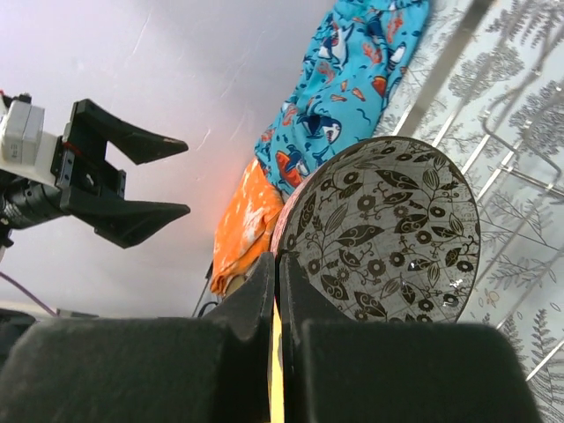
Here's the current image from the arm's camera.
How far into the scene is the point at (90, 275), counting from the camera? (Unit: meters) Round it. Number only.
0.86
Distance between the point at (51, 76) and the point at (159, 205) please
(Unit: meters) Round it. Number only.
0.49
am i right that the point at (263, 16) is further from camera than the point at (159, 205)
yes
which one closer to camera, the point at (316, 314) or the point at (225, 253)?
point at (316, 314)
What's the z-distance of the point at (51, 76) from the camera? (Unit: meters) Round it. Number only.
0.65
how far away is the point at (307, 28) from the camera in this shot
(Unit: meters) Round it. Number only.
0.72
